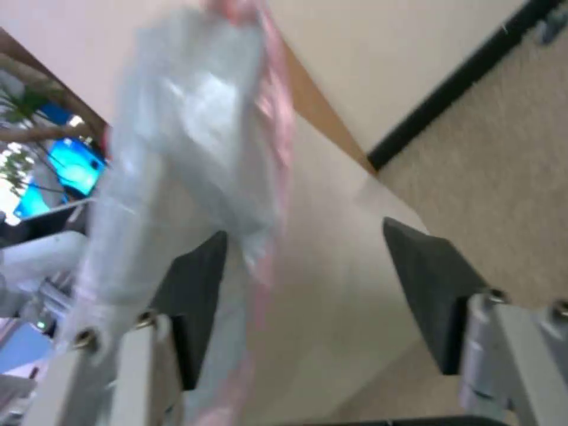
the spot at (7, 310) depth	119.8 cm
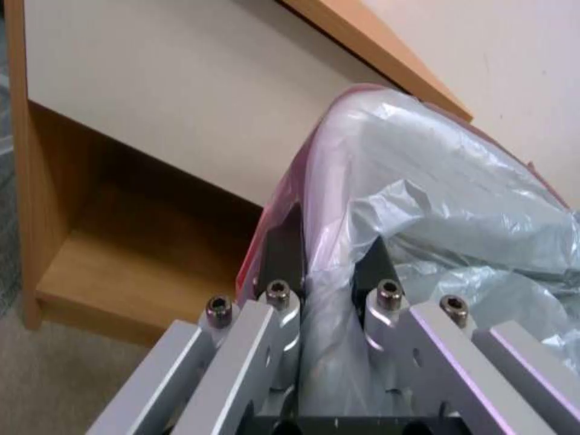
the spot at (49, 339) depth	42.0 cm
